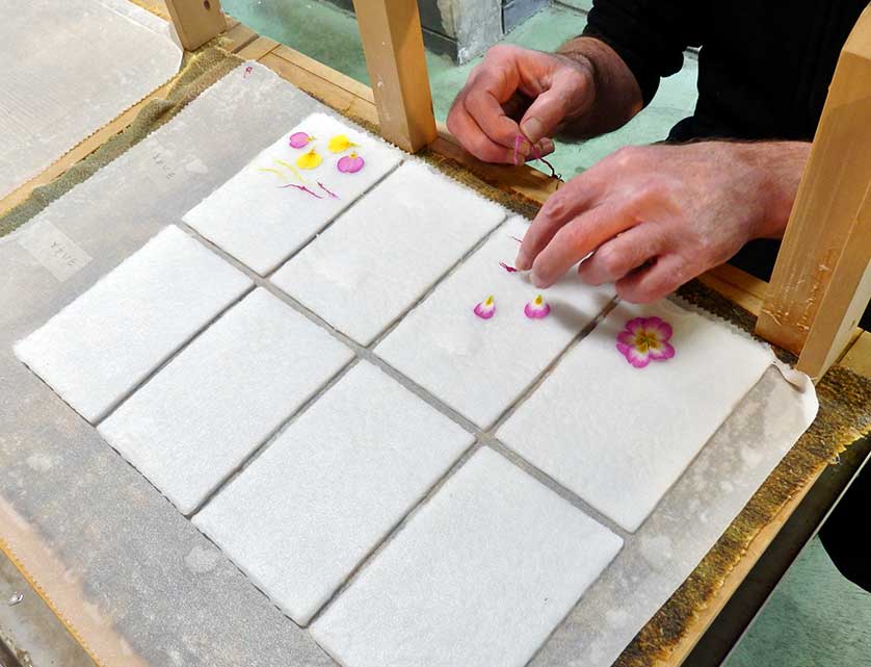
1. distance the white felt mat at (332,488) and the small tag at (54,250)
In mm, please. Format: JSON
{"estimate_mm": 299}
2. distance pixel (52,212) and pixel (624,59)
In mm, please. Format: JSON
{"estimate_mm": 447}
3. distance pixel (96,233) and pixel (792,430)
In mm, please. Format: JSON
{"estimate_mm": 501}
